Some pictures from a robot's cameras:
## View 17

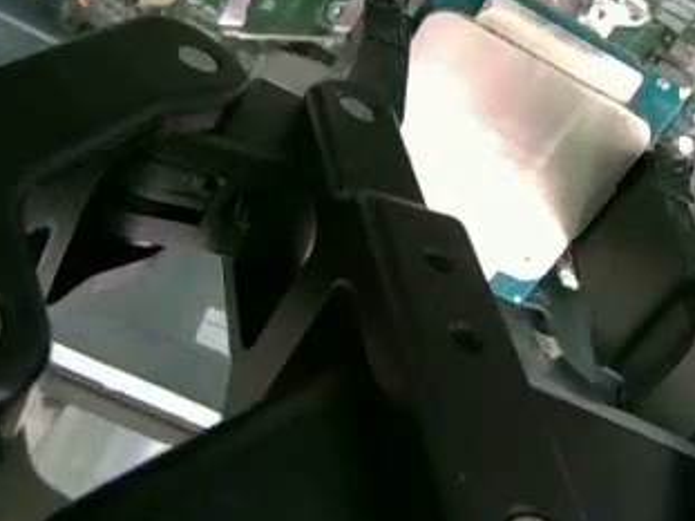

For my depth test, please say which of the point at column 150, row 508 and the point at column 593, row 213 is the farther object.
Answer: point at column 593, row 213
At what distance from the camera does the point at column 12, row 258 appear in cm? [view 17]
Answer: 7.3
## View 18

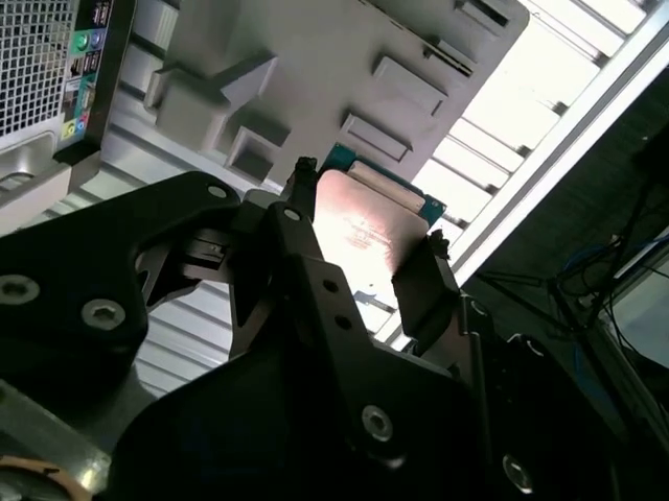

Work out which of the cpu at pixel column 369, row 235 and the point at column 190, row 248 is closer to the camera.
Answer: point at column 190, row 248
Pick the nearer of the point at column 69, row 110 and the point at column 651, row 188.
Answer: point at column 69, row 110
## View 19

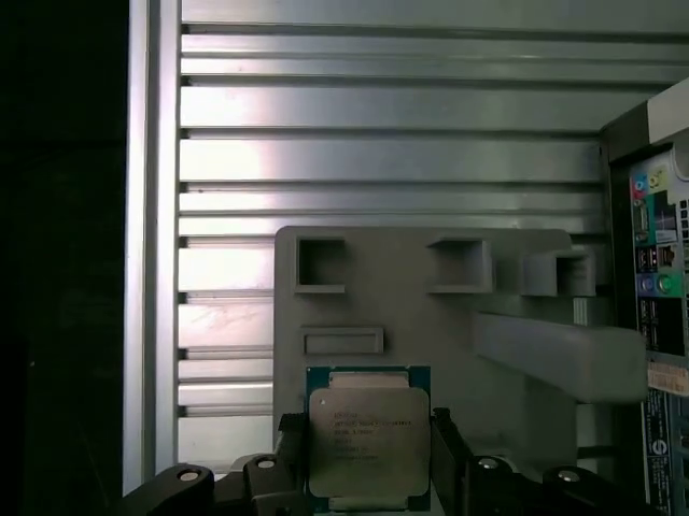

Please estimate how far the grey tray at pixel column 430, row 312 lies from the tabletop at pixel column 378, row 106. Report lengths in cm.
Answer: 15.7
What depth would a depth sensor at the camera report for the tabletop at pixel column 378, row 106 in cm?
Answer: 32.1
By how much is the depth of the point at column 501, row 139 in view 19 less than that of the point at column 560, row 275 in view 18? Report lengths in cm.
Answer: 93.2
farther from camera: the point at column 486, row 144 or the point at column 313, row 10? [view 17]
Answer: point at column 313, row 10
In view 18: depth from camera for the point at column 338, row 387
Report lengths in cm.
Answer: 6.4
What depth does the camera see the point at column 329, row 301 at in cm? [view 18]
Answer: 8.1
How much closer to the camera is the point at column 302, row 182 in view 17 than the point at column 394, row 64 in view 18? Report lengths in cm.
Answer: 19.2
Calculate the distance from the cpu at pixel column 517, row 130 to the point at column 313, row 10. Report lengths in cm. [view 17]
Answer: 20.8
